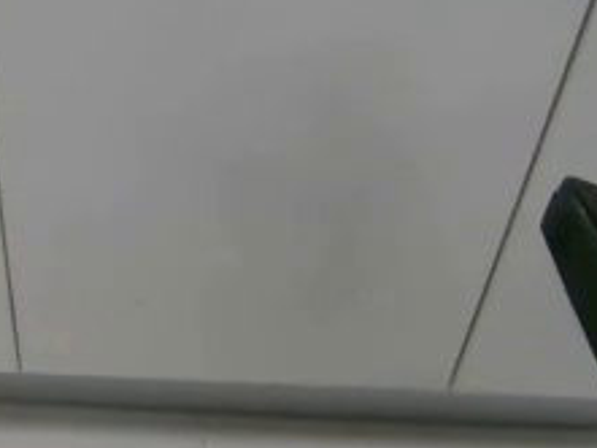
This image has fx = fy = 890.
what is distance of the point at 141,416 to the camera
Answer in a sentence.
Relative to the camera, the point at 141,416 sits at a depth of 87.2cm.
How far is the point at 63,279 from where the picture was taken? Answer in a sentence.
The distance from the camera to the point at 63,279 is 70.7cm.
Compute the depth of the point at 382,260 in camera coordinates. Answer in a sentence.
Along the camera's viewing axis, the point at 382,260 is 72.4cm out.
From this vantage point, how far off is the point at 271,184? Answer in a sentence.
The point at 271,184 appears at a camera distance of 66.9cm.
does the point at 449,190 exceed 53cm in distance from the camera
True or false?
True.
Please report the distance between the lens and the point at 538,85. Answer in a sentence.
The point at 538,85 is at a depth of 63.7cm.
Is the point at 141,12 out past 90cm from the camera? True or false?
False.
